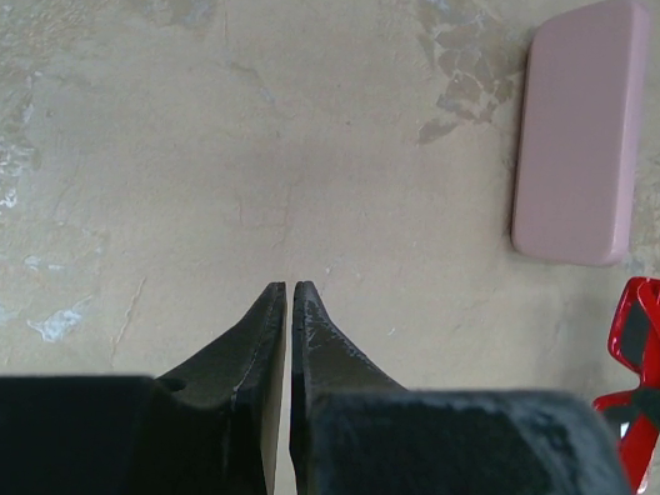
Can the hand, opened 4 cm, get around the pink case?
No.
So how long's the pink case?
16 cm.
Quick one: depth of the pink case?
30 cm.
